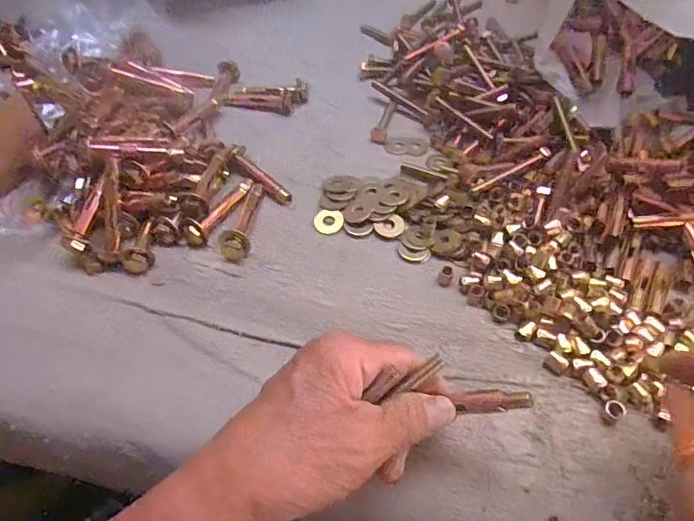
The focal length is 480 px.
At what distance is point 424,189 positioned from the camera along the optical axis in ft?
1.144

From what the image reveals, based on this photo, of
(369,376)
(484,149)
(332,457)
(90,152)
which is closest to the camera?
(332,457)

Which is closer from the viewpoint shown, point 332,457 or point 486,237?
point 332,457

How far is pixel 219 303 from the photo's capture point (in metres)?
0.295

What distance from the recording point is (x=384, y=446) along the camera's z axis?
0.197m

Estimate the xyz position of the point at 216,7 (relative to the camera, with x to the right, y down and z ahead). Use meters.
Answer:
(-0.131, -0.254, 0.483)

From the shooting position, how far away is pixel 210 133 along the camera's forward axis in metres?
0.383

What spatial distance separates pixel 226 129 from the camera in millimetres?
387

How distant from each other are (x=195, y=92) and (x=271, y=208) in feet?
0.477

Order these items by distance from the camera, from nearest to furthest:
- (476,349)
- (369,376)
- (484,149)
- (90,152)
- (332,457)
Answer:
(332,457) < (369,376) < (476,349) < (90,152) < (484,149)

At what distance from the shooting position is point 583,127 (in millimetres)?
362

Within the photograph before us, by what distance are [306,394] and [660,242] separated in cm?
25.9

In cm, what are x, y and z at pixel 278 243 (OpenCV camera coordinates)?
(-4.7, -1.1, 32.7)

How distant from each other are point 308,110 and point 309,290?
0.184 m

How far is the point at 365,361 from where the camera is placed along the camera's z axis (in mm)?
209

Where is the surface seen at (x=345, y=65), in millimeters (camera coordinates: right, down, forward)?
(-1, -183, 454)

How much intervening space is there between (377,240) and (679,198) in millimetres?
201

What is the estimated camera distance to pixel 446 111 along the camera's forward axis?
1.252 ft

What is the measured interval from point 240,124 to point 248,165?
0.055 meters

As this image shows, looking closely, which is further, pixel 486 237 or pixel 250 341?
pixel 486 237

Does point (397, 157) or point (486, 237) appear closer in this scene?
point (486, 237)

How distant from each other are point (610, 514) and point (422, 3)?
492mm

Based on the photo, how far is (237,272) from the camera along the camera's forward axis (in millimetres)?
309
